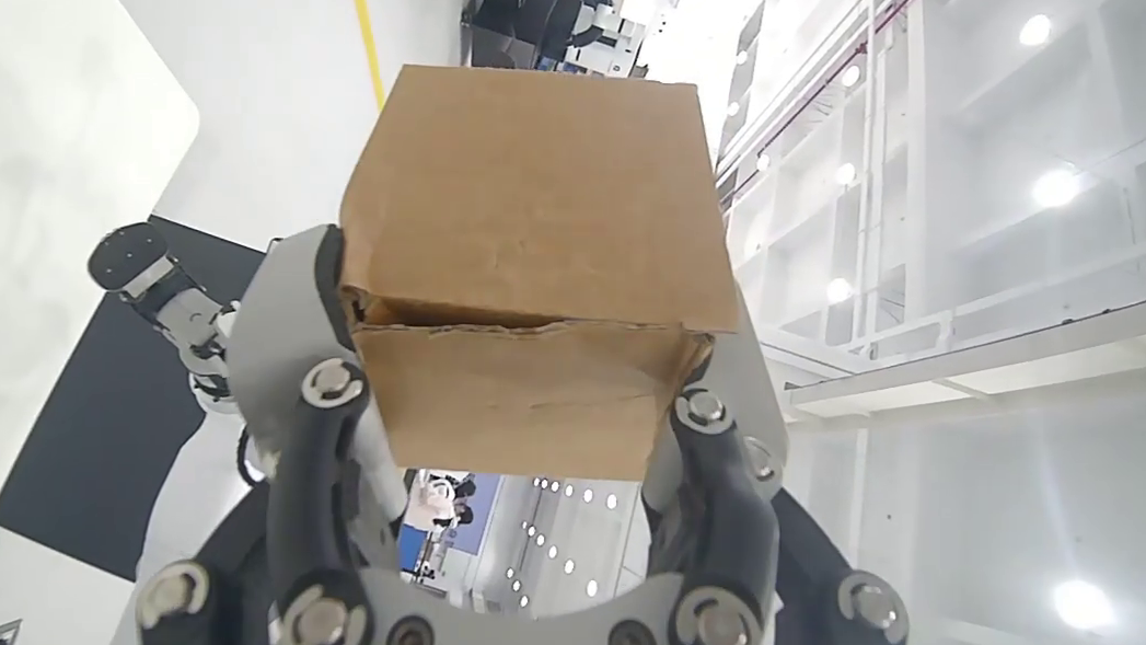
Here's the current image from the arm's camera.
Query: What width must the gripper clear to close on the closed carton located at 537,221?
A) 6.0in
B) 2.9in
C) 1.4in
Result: B
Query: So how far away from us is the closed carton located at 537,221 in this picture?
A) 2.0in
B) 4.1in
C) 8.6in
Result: B
